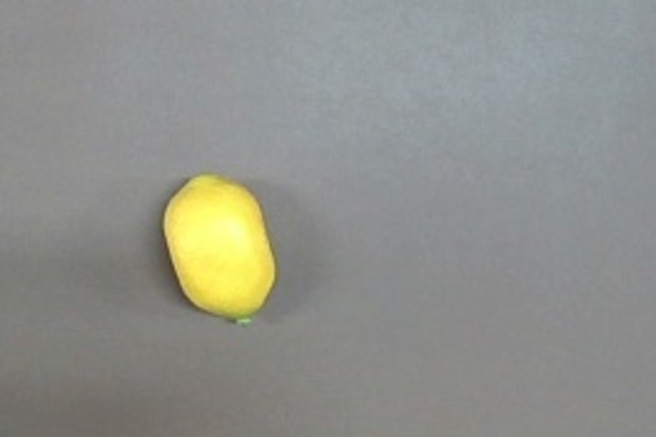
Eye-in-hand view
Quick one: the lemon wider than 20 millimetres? Yes
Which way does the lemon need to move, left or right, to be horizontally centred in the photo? Right
